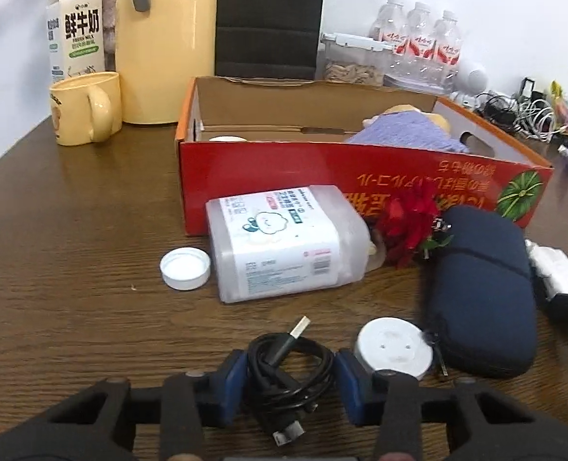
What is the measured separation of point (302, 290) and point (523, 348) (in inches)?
5.12

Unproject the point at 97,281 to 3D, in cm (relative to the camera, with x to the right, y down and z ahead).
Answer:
(-11.8, 3.0, 20.6)

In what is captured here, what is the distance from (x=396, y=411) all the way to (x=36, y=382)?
0.562 ft

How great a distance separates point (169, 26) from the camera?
0.383 metres

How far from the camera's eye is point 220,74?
560 mm

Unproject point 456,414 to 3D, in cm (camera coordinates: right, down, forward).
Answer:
(4.5, 4.7, 7.8)

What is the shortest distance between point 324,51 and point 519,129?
1.619ft

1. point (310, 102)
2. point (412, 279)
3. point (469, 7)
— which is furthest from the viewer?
point (469, 7)

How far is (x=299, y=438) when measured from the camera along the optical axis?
0.438ft

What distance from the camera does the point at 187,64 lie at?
42.6 cm

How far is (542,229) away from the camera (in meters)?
0.318

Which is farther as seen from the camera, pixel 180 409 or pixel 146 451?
pixel 146 451

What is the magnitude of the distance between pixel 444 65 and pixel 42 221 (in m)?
0.736

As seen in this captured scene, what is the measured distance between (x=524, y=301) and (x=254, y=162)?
0.187 m

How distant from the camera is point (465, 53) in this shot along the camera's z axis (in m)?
0.681

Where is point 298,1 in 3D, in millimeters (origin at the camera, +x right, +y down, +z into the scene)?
(21, -373, 503)

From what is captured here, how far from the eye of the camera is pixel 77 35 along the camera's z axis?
1.379 feet

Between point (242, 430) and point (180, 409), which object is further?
point (242, 430)

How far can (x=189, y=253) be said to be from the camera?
0.714 ft

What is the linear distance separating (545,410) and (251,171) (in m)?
0.230

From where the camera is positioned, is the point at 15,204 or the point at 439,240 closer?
the point at 439,240

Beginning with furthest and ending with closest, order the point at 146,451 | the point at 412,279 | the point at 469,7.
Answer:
the point at 469,7 > the point at 412,279 > the point at 146,451

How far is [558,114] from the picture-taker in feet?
2.289
